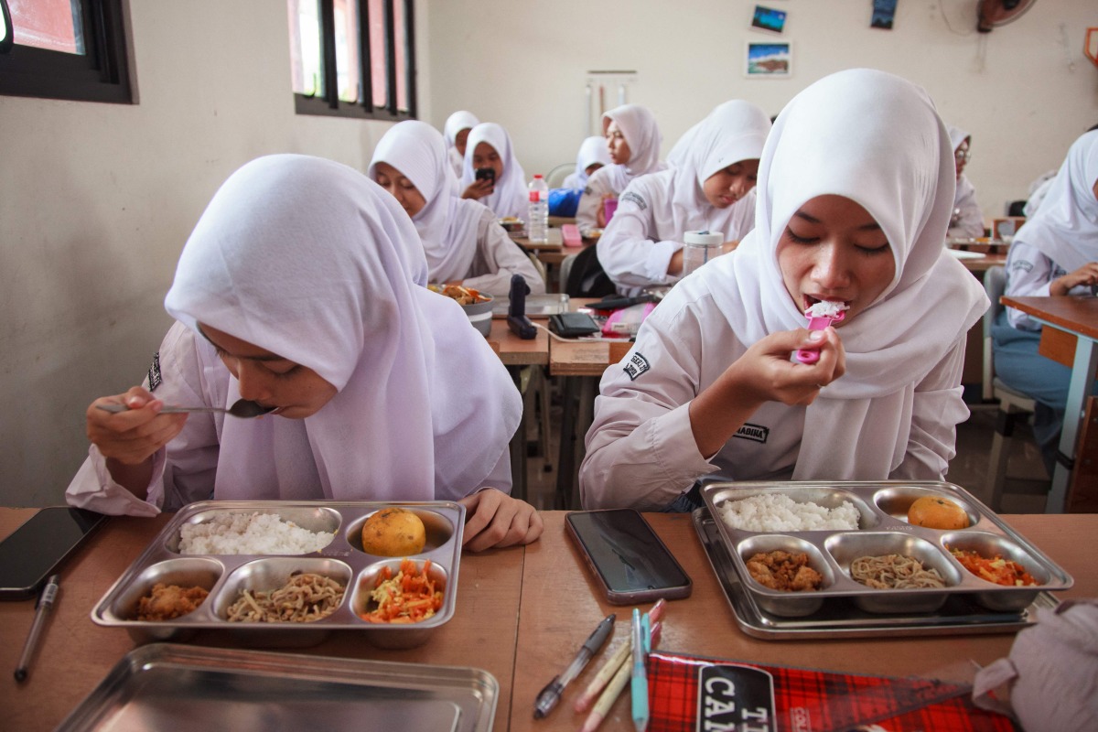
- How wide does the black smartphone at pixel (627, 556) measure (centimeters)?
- 6.6cm.
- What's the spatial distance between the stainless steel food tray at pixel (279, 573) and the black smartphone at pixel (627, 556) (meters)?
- 0.276m.
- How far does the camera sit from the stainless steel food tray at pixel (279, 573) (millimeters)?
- 675mm.
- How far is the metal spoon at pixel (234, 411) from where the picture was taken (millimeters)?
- 746mm.
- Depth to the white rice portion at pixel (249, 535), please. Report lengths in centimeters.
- 71.1cm.
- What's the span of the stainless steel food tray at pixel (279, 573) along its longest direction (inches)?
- 11.0in.
